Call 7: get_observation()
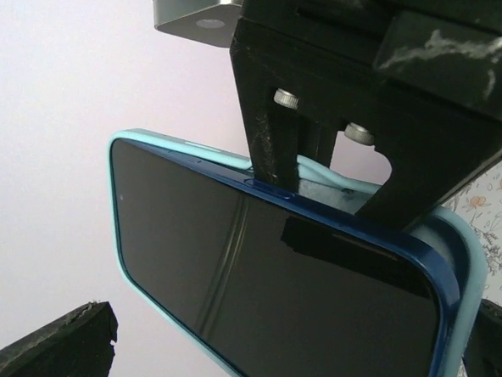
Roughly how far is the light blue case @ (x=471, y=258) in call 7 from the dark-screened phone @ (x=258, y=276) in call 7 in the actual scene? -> Approximately 2.2 in.
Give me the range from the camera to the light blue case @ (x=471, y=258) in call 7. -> Approximately 3.1 in.
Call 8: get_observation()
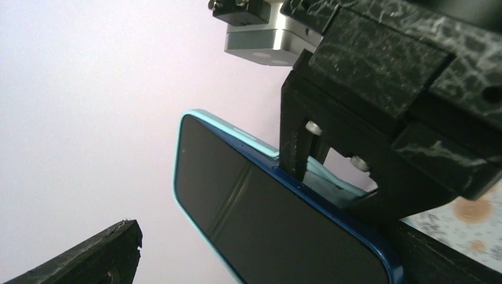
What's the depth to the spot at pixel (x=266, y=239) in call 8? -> Approximately 4.7 in.
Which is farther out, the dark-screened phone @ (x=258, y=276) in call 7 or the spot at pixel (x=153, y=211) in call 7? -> The spot at pixel (x=153, y=211) in call 7.
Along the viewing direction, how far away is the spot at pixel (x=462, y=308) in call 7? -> Approximately 2.9 in.
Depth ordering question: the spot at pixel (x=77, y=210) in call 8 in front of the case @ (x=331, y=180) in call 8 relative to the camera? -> No.
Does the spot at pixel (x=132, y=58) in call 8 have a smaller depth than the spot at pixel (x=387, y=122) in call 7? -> No.
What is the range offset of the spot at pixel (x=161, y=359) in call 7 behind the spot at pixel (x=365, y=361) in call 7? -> Approximately 14.2 in.
